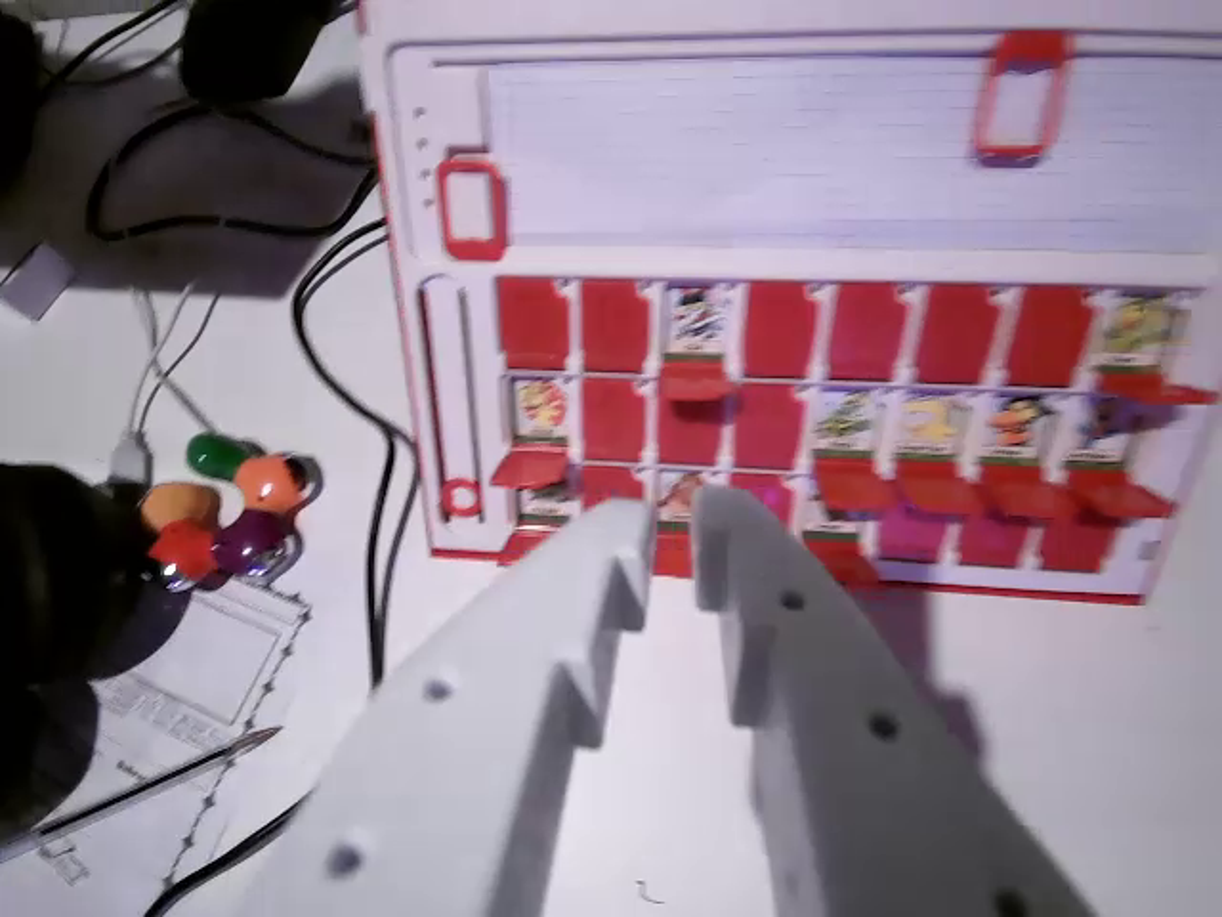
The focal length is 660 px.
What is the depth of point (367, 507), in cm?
32.9
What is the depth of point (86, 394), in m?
0.371
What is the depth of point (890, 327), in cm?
24.5
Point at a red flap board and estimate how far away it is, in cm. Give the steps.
Pixel: (531, 306)
Edge pixels: (532, 277), (532, 367)
Size in the image = 367 - 277 = 90 px
Actual size ≈ 3.5 cm
Depth = focal length × actual size / size in the image = 660 × 3.5 / 90 = 25.7 cm
